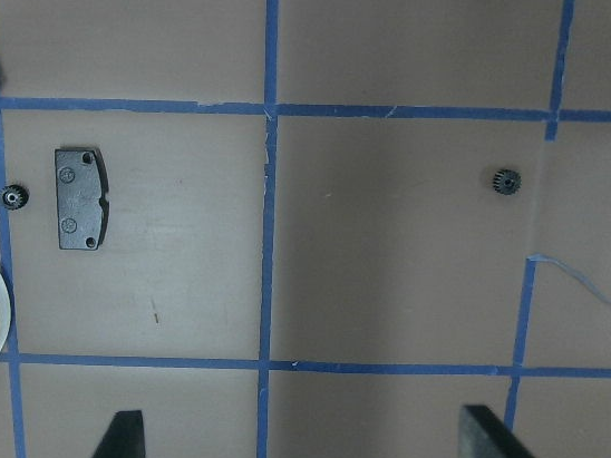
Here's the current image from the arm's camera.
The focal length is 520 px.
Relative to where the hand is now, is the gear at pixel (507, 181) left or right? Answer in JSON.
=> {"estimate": "right"}
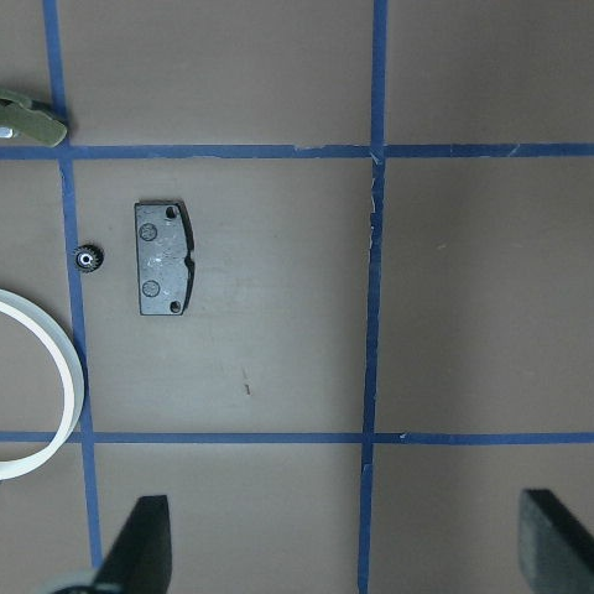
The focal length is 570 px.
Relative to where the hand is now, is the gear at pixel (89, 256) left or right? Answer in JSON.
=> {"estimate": "left"}
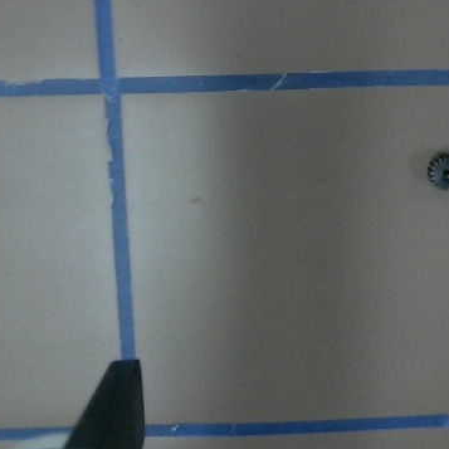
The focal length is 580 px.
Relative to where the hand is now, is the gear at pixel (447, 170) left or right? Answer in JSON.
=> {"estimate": "right"}
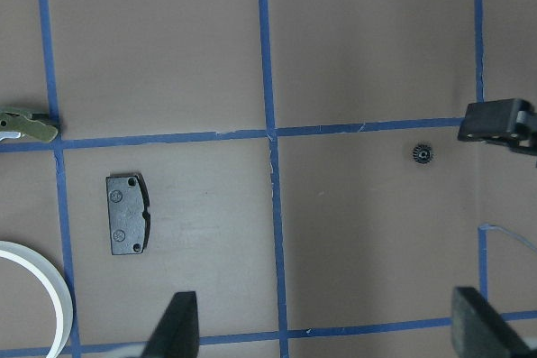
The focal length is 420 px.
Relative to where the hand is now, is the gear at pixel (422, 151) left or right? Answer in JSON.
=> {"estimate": "right"}
